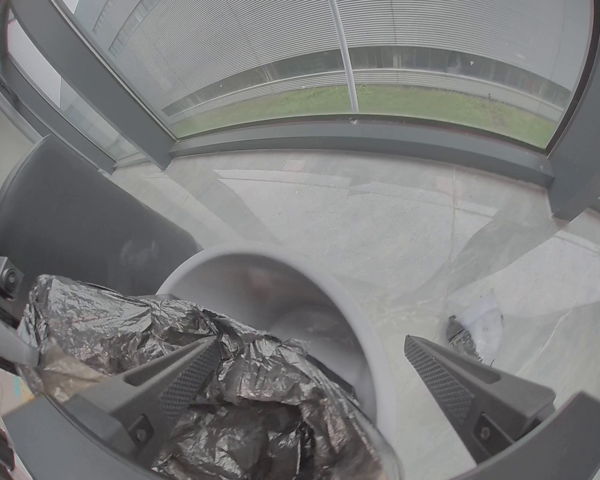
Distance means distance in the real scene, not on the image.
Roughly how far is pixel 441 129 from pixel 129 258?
25.90 inches

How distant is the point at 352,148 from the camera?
0.439 m

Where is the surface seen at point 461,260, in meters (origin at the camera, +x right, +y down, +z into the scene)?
(0.285, 0.036, 0.280)

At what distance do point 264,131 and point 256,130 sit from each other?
3.9 cm

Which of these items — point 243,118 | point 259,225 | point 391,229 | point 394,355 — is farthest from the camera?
point 243,118

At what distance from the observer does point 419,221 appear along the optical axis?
331mm

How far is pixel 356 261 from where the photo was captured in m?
0.349

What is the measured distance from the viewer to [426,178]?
1.159 ft

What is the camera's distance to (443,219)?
1.033ft

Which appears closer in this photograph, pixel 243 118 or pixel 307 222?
pixel 307 222

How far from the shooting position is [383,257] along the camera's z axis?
0.334m

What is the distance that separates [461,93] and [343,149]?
0.300 metres

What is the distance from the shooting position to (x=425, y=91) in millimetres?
300

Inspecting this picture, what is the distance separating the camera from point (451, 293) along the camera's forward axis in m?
0.270

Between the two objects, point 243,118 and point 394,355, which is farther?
point 243,118

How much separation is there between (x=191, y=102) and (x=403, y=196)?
2.497ft

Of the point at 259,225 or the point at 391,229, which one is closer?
the point at 391,229

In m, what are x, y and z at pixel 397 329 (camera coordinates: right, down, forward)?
(0.161, 0.150, 0.285)

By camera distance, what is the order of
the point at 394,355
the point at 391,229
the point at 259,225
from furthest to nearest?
the point at 259,225
the point at 391,229
the point at 394,355

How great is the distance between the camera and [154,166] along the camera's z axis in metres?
0.903

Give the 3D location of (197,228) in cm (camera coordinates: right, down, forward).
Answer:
(-30.2, -3.4, 53.7)

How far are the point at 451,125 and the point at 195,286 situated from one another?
21.74 inches

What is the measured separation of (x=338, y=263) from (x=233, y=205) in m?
0.329
